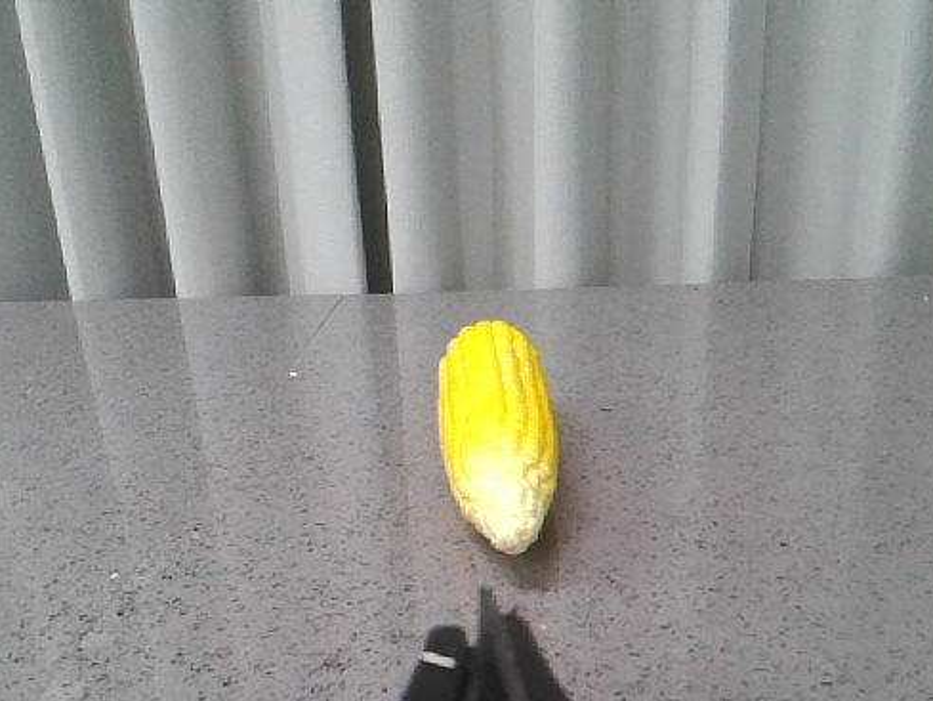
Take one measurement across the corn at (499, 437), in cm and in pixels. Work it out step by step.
Actual size ~ 4.6 cm
Opposite edges: (441, 437), (558, 437)
Size in pixels = 558 - 441 = 117 px
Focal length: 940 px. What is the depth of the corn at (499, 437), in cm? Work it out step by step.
Depth = focal length * actual size / size in pixels = 940 * 4.6 / 117 = 37.0 cm
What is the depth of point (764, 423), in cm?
45.5
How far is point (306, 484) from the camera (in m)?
0.411
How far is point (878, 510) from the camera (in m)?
0.364
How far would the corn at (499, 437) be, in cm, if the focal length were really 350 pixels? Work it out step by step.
Depth = focal length * actual size / size in pixels = 350 * 4.6 / 117 = 13.8 cm
